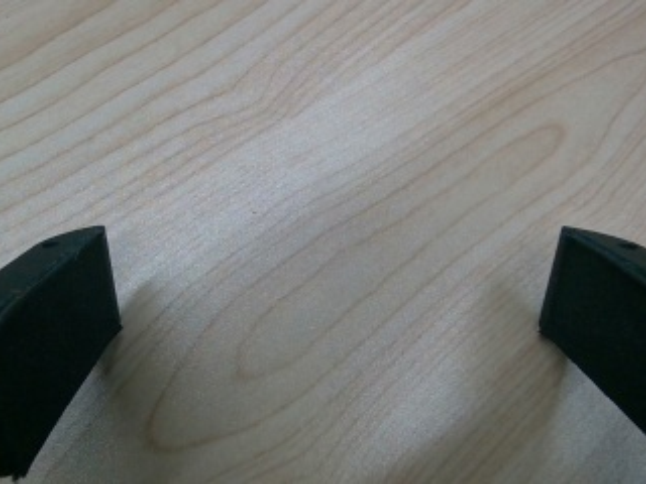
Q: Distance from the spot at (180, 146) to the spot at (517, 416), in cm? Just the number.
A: 10.1
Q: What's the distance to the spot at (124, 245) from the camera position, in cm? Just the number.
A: 10.2
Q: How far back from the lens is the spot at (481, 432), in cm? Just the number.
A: 9.1
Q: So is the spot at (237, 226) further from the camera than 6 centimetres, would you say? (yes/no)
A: yes
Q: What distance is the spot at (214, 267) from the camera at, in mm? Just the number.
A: 101
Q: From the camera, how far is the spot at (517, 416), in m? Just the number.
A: 0.093
